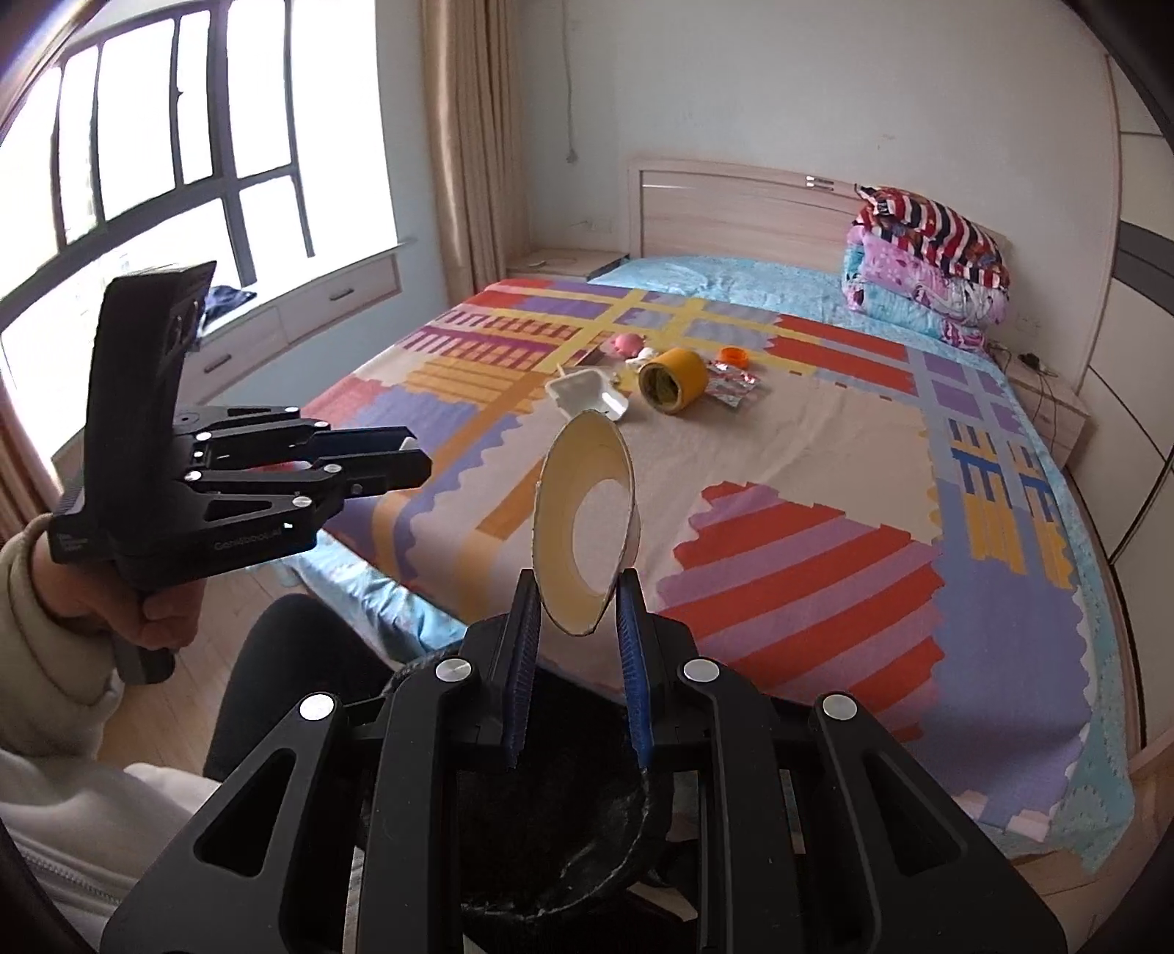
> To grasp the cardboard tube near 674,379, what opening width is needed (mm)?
Roughly 58 mm.
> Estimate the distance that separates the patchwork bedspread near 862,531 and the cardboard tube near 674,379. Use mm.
Roughly 179 mm.
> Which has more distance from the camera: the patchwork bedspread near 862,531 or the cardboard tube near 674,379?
The cardboard tube.
